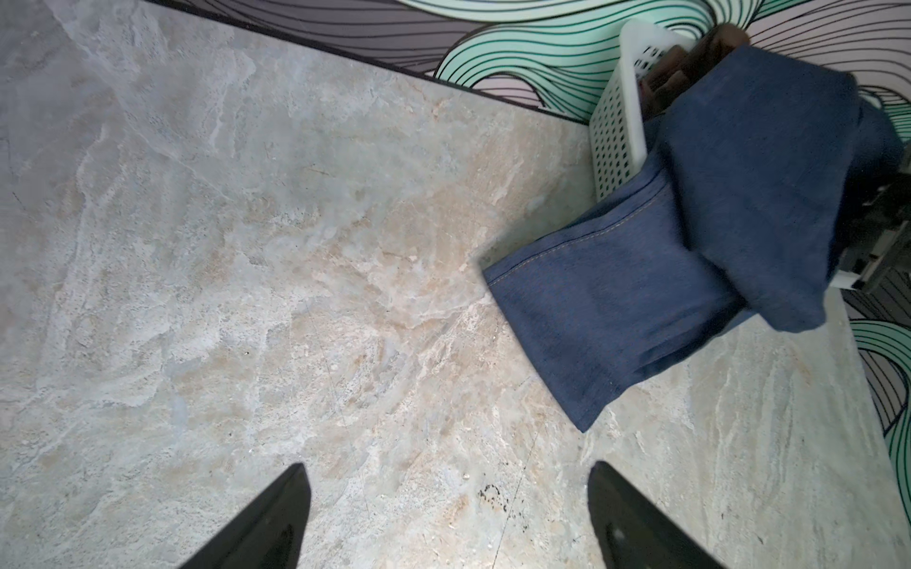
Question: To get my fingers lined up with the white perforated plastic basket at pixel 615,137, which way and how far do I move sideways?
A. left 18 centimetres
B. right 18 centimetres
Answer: B.

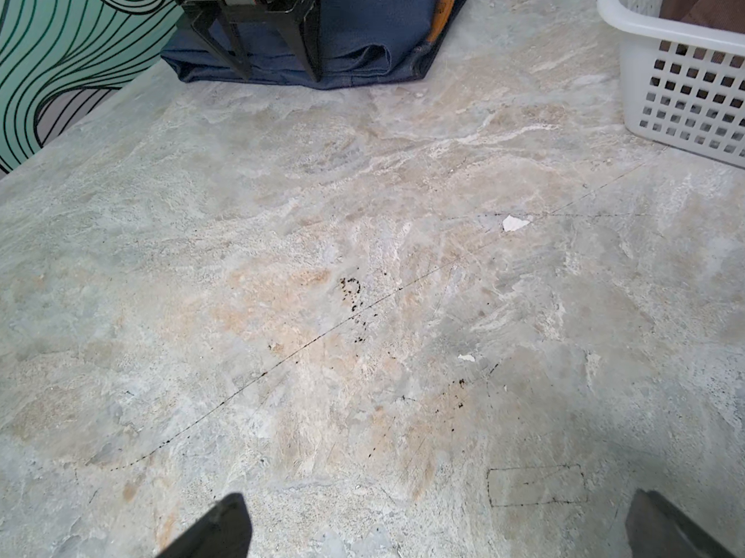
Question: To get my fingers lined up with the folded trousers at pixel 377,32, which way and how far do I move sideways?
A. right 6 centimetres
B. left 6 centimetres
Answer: B.

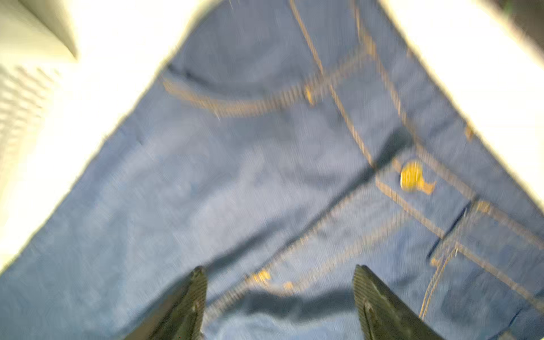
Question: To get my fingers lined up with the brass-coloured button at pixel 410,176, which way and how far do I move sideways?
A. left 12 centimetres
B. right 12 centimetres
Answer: B.

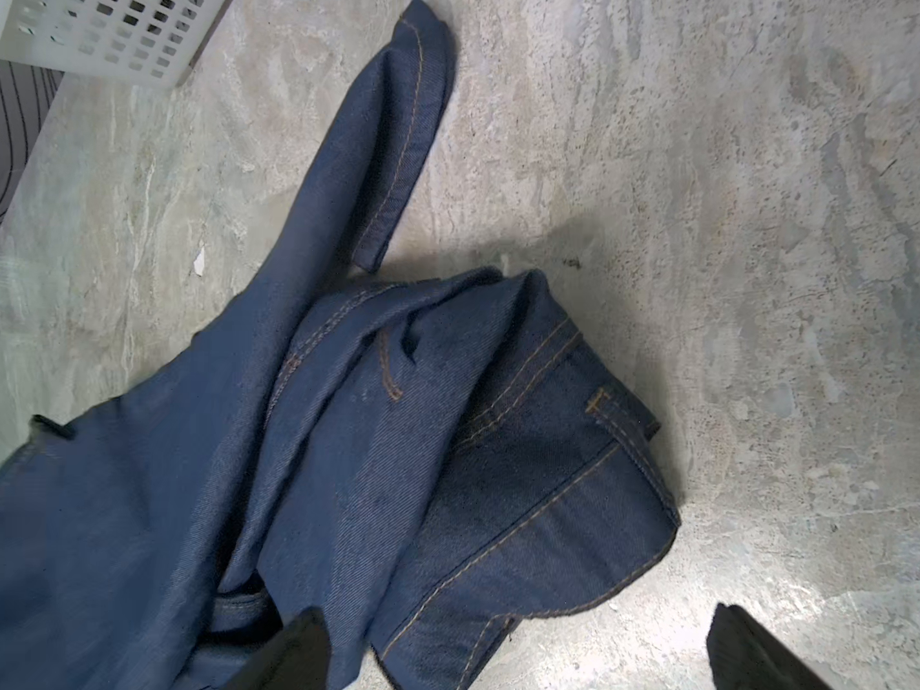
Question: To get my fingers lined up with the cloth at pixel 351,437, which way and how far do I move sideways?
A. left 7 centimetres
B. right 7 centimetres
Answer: A.

